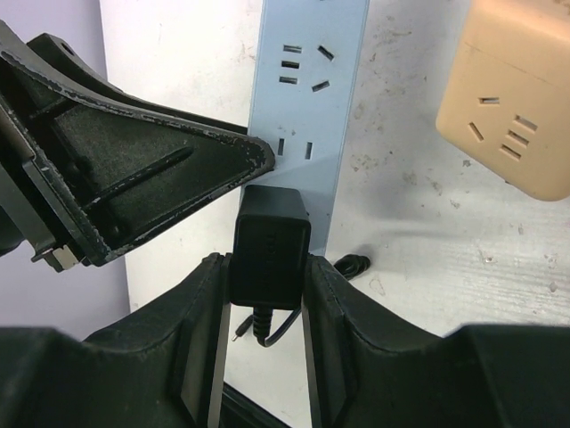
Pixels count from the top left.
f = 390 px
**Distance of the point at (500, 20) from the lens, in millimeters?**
About 117 mm.

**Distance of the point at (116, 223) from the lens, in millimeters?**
About 162 mm.

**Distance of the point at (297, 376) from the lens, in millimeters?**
About 322 mm.

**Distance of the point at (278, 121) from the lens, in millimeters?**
About 170 mm.

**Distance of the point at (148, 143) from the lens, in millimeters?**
About 160 mm.

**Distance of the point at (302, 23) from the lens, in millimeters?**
About 160 mm.

